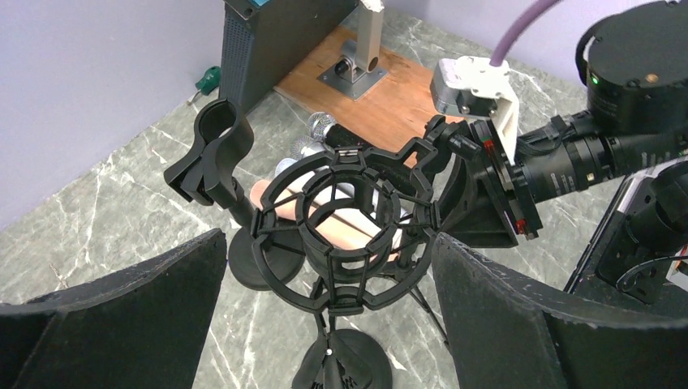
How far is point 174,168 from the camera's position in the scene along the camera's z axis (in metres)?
0.30

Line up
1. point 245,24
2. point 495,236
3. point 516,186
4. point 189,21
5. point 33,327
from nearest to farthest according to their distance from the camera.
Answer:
point 33,327 → point 516,186 → point 495,236 → point 245,24 → point 189,21

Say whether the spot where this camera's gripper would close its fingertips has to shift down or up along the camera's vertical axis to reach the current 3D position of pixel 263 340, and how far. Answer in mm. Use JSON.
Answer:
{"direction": "down", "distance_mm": 166}

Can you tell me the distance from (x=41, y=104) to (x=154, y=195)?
0.20 metres

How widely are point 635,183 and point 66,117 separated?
0.88 m

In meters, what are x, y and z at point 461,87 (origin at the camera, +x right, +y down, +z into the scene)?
(0.074, -0.069, 0.219)

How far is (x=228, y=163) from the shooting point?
12.59 inches

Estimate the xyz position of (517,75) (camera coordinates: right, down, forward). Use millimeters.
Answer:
(335, -233, 670)

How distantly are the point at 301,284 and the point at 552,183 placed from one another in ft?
1.09

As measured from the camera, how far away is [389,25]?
2.531 ft

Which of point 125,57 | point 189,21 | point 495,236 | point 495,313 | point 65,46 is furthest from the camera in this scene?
point 189,21

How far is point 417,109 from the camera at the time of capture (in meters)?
0.62

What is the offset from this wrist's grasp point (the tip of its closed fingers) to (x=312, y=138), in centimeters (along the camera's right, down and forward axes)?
(-4.4, -11.5, 43.2)

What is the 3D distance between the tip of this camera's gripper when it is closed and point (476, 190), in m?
0.16

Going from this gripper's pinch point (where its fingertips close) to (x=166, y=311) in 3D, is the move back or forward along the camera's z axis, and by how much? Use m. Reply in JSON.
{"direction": "back", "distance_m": 0.051}

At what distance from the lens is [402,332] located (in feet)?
1.45

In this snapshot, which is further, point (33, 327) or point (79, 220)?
point (79, 220)

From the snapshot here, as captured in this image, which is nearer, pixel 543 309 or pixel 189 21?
pixel 543 309

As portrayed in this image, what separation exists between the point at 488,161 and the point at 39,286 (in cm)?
61.3

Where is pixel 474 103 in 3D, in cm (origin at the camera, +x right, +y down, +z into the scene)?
(8.5, -6.0, 22.6)

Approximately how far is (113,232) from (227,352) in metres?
0.27

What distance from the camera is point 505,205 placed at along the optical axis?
263 mm

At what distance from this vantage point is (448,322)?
12.6cm

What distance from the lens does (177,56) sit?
0.62 m

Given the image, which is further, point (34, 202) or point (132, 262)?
point (34, 202)

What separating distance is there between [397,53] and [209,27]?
365mm

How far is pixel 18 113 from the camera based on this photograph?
48.4 cm
